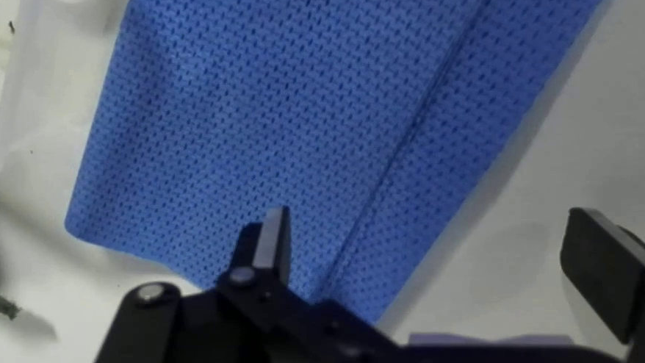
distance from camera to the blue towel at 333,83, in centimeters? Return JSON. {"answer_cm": 17.8}
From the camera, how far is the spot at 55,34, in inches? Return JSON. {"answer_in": 8.4}
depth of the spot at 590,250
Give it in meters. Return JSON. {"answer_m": 0.148}
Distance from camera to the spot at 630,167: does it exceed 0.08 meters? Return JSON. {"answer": true}
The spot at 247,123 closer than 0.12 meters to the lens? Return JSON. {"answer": false}
